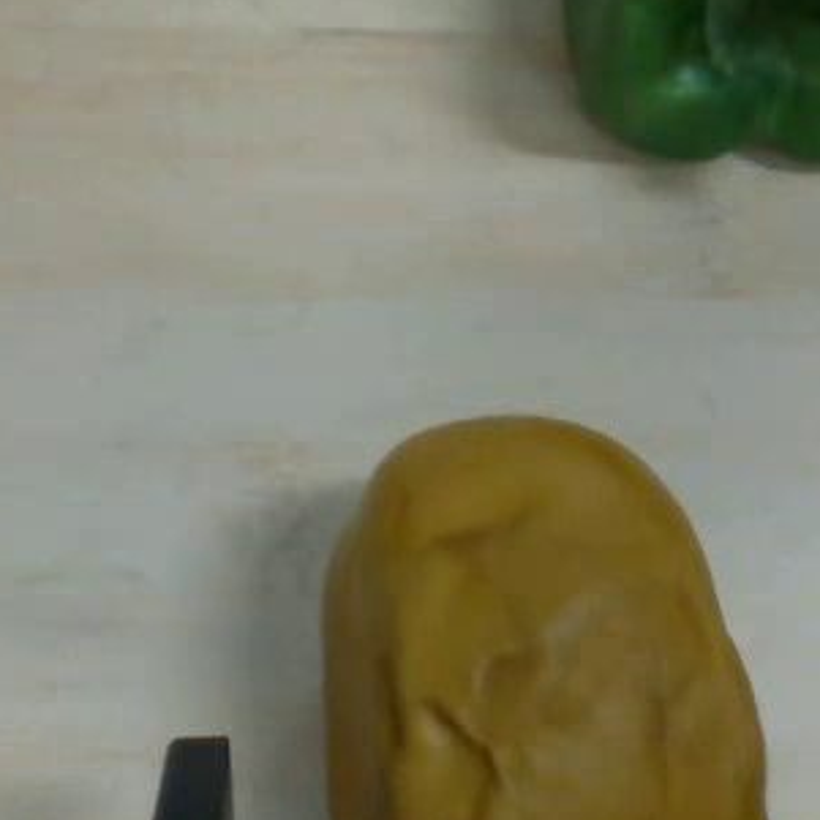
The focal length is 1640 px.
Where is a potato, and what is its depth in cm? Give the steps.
Pixel: (546, 750)
Edge pixels: (327, 765), (756, 706)
Span in the image = √((756 − 327)² + (765 − 706)²) = 433 px
Physical span ≈ 5.1 cm
Depth = focal length × physical span / span in the image = 1640 × 5.1 / 433 = 19.3 cm
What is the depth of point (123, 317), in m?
0.248
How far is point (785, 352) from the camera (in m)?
0.259
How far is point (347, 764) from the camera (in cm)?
19.8
